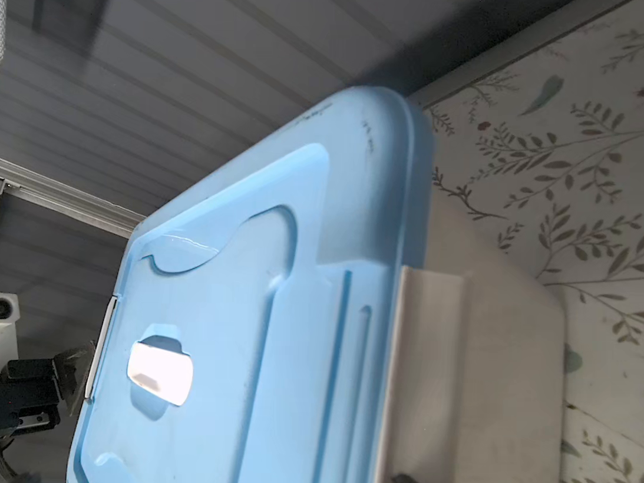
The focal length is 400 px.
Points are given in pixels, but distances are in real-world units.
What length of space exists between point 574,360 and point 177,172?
22.20 inches

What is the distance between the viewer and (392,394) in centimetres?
10.6

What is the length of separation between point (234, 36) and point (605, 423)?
38.1 cm

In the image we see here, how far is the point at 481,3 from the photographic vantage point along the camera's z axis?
0.36 m

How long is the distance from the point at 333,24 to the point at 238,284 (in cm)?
27.9

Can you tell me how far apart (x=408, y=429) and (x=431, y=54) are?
0.36 meters

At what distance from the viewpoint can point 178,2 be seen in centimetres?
35.3

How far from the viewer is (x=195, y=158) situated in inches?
23.34

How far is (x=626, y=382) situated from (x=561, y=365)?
0.02 metres

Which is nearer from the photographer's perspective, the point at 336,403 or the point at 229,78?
the point at 336,403

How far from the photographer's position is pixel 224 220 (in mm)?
219

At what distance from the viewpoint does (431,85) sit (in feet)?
1.38

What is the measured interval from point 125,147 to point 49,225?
1.009ft

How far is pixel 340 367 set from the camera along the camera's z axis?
0.12 metres

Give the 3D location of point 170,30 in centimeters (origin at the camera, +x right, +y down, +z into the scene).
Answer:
(-15.0, -19.6, 38.0)

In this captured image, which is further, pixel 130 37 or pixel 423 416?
pixel 130 37

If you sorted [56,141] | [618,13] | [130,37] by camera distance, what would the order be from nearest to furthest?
[618,13] < [130,37] < [56,141]

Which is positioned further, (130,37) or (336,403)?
(130,37)

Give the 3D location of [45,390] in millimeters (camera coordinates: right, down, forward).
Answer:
(-279, 143, 339)

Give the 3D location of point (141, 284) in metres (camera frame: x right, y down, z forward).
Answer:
(-0.147, 0.032, 0.298)

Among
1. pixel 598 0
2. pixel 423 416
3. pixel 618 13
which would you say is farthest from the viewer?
pixel 598 0

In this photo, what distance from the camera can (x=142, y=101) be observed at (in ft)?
1.57

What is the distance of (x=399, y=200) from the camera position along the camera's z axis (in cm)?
12.6
